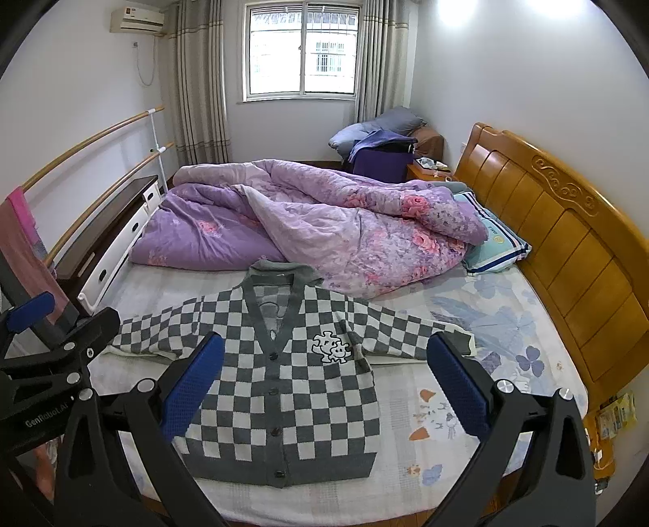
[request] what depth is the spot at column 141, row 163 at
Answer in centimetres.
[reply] About 179 cm.
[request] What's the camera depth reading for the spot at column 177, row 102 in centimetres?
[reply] About 230 cm.
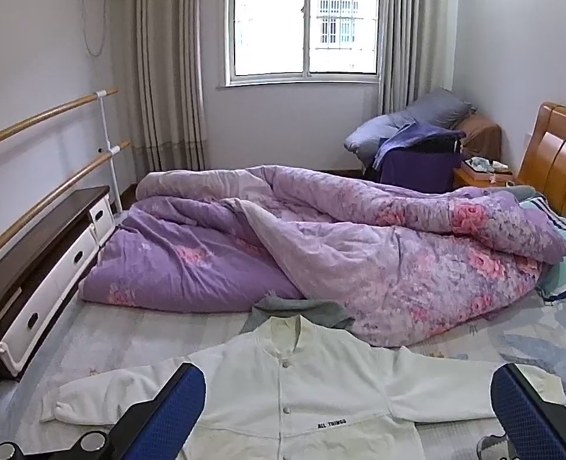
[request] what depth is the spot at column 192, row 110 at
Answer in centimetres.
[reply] About 320 cm.
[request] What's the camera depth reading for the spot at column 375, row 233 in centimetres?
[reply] About 113 cm.
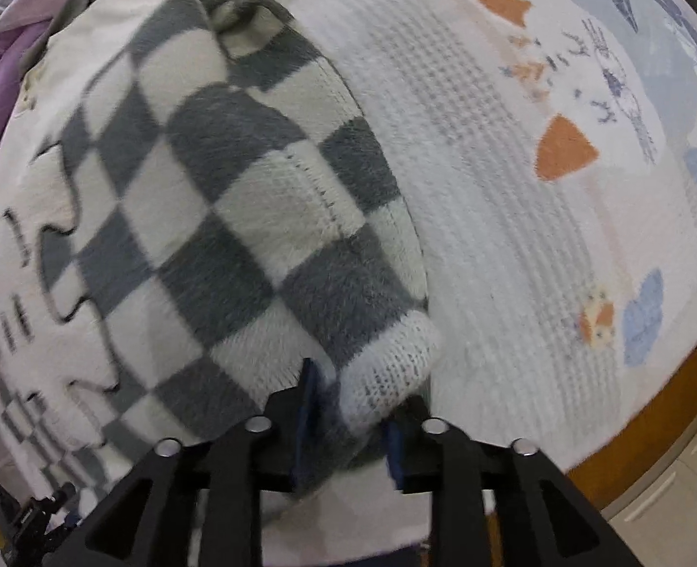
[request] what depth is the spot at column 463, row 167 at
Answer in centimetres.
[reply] About 15 cm.
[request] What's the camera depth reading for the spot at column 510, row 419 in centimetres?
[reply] About 15 cm.
